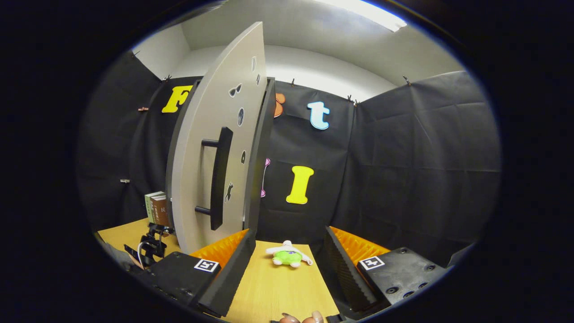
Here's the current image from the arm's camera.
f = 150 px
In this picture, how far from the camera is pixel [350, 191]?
Approx. 1.036 m.
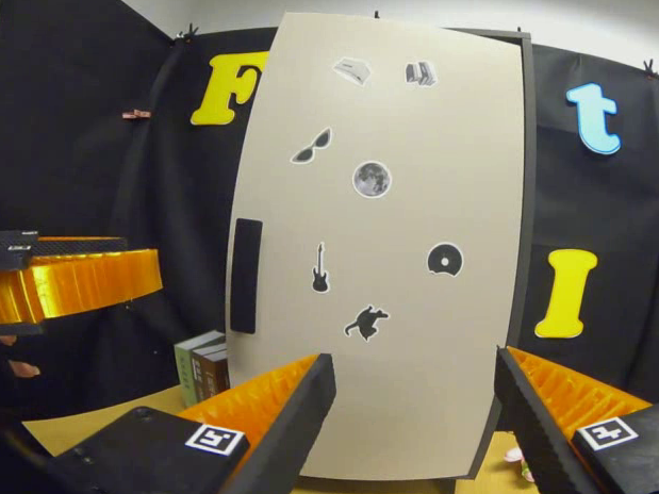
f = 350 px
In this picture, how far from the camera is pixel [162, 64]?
Approx. 1.083 m.
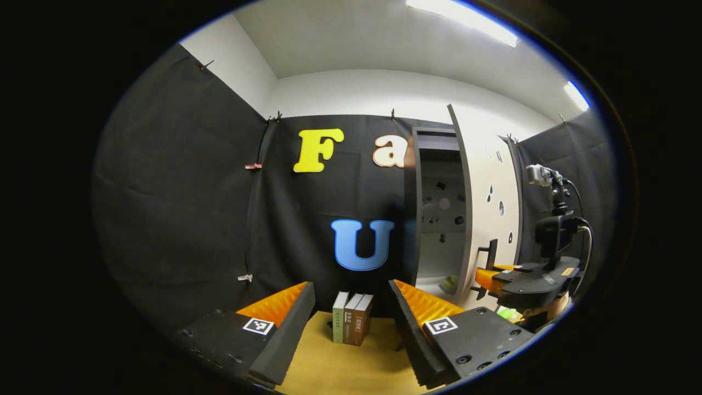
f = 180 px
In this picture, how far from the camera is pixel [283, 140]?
Approx. 1.044 m.
